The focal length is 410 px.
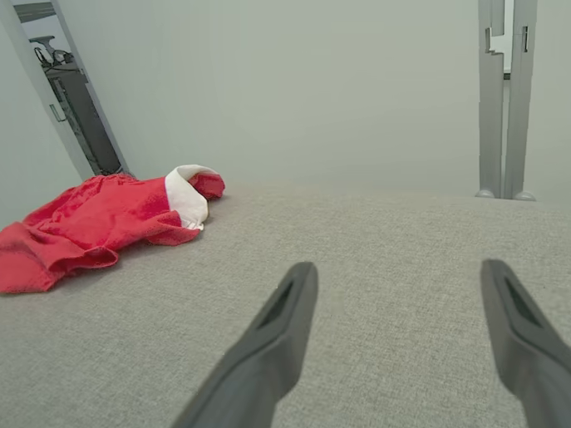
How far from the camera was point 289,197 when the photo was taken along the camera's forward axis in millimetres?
500

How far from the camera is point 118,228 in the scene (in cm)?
43.2

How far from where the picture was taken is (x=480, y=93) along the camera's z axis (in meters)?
0.61

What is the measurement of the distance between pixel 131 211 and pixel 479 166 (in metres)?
0.53

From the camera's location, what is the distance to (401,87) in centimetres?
68.9

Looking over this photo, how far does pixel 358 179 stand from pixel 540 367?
2.525 feet

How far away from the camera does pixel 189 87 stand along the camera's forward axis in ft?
3.22

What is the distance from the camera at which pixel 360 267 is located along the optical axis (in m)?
0.32

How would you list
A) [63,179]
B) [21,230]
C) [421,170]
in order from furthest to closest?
[63,179] → [421,170] → [21,230]

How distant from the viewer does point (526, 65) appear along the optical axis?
1.829 feet

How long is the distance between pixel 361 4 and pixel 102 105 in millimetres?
777

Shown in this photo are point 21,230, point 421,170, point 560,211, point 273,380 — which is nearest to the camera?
point 273,380

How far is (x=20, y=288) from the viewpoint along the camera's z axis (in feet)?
1.39

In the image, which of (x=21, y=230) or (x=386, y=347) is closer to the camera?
(x=386, y=347)

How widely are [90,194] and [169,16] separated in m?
0.50

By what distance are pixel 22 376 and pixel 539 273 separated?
0.37 m

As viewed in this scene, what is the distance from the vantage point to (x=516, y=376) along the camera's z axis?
7.2 cm

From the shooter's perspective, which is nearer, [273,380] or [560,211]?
[273,380]

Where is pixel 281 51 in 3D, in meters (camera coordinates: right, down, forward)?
(-0.004, -0.301, 0.798)

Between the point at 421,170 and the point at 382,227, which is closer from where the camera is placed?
the point at 382,227

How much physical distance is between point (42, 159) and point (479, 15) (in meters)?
0.86

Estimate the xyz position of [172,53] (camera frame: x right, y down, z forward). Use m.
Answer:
(-0.231, -0.338, 0.962)

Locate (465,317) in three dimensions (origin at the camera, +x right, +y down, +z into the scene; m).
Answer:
(0.112, 0.066, 0.241)
